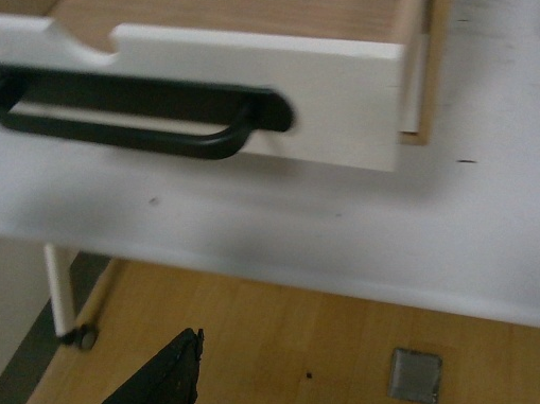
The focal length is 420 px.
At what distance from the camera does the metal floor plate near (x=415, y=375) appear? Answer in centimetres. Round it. About 104 centimetres
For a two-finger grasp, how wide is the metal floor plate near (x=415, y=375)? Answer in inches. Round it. About 5 inches
